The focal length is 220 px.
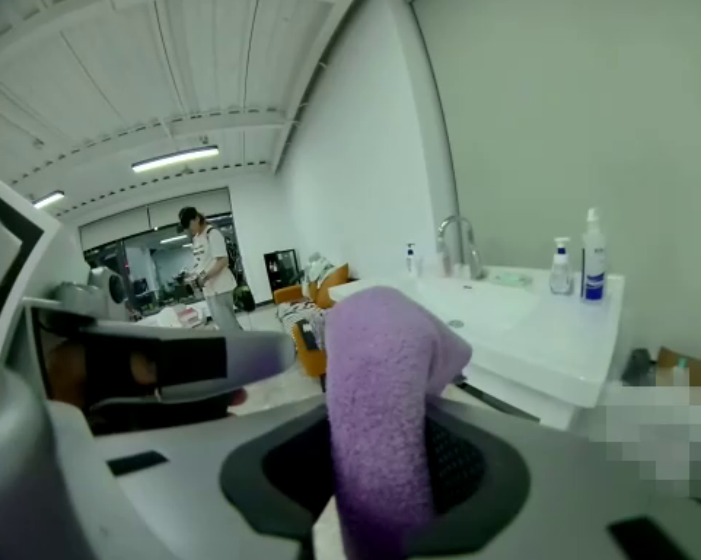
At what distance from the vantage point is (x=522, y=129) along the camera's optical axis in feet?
2.05

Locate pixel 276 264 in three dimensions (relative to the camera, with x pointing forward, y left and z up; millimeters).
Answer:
(4130, 1410, 288)

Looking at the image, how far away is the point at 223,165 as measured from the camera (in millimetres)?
3797

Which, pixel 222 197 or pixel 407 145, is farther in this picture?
pixel 222 197

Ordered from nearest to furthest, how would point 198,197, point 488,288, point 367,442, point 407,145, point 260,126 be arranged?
point 367,442
point 488,288
point 407,145
point 260,126
point 198,197

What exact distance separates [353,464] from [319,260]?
2.44 metres

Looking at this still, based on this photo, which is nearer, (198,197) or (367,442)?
(367,442)

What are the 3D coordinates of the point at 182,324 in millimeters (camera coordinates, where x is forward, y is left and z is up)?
(1654, 1427, -365)

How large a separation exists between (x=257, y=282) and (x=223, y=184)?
6.784 ft

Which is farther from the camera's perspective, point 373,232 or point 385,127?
point 373,232

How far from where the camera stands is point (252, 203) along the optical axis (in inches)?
164.58

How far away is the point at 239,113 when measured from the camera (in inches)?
90.73

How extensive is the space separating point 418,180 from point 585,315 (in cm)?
93.3

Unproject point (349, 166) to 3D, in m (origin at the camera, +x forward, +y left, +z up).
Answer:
(1.640, 0.027, 0.892)

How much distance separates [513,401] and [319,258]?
7.905 ft

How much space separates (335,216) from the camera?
82.00 inches

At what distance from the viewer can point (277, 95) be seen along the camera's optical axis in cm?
217.9

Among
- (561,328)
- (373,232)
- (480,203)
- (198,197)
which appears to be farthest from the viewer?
(198,197)

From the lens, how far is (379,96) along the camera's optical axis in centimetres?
112.1

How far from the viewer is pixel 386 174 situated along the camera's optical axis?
4.088 ft

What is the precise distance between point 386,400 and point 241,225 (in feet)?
15.69

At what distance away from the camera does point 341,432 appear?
7.7cm

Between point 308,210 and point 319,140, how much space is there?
976 millimetres
